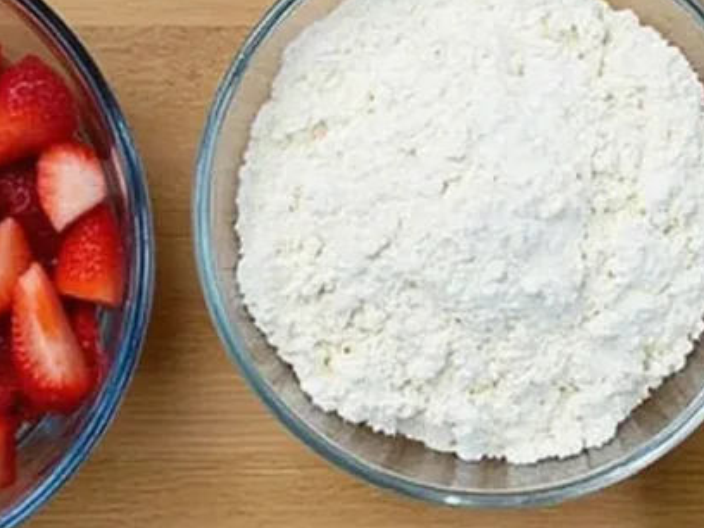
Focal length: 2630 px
Before I go further, how long is the red strawberry at (47, 347)? Measure in centimeters.
Measured end to end, the red strawberry at (47, 347) is approximately 4.3 centimeters.
Teleop here, how wide is the red strawberry at (47, 347) so I can set the jaws? Measure in centimeters.
Edge to edge, the red strawberry at (47, 347) spans 2.0 centimeters.
Estimate the distance from the camera to the bowl of flour at (492, 209). Measure in centimeters.
Judging by eye, the bowl of flour at (492, 209) is 76.8 centimeters from the camera.
Checking: how far is the red strawberry at (47, 347) from my camera right now? Measure in centimeters.
The distance between the lens and the red strawberry at (47, 347) is 77.6 centimeters.
